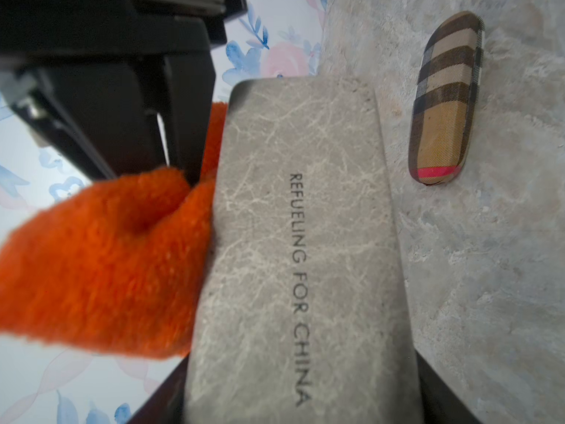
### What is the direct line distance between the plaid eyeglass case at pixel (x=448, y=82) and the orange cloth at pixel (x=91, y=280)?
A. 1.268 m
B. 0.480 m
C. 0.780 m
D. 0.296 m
D

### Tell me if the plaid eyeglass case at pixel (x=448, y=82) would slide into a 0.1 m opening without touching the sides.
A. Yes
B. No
A

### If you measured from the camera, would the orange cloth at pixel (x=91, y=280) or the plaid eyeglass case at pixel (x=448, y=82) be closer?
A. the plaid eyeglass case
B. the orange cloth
B

